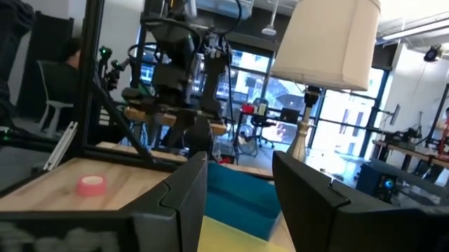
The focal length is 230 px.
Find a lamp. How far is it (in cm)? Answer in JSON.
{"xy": [326, 48], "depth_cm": 51.0}
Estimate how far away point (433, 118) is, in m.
3.662
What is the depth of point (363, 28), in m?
0.499
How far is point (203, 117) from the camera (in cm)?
43.8
